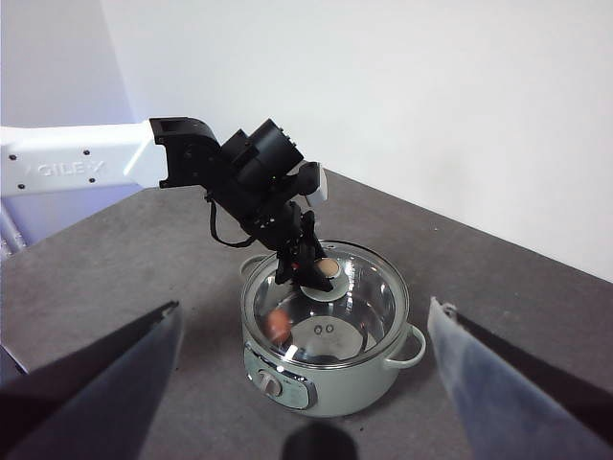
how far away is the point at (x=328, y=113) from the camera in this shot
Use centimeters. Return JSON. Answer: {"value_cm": 103.6}
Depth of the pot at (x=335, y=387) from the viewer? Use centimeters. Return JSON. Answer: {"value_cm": 55.0}
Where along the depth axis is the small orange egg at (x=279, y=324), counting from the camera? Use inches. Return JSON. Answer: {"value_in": 25.9}
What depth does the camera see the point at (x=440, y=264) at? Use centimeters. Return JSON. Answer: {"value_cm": 85.8}
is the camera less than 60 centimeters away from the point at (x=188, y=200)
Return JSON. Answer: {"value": false}
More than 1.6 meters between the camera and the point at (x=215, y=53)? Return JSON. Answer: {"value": false}
